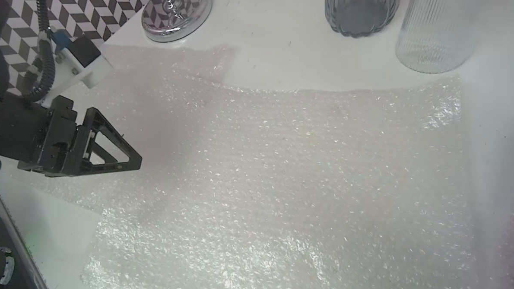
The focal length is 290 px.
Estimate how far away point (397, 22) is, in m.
0.42
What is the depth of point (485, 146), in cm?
30.8
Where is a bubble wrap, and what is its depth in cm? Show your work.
Pixel: (290, 215)
Opposite edges: (52, 193), (470, 236)
Size in the image = sqrt((470 - 52)**2 + (236 - 193)**2) = 420 px
Real size ~ 51.0 cm
Distance from the camera = focal length * real size / size in the image = 290 * 51.0 / 420 = 35.2 cm
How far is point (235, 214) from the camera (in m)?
0.34
